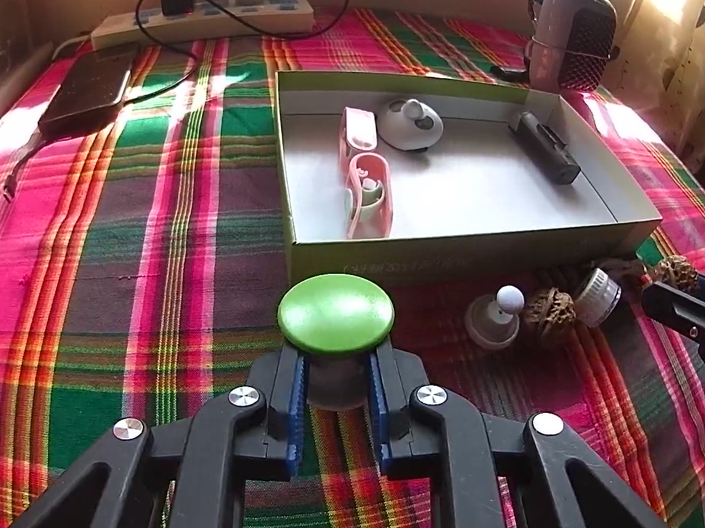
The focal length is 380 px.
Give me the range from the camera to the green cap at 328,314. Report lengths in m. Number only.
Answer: 0.11
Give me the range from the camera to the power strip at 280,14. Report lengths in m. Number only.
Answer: 0.36
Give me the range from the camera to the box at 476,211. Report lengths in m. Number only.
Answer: 0.21
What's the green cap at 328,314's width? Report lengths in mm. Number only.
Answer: 33
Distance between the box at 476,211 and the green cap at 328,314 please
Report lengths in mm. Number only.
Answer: 141
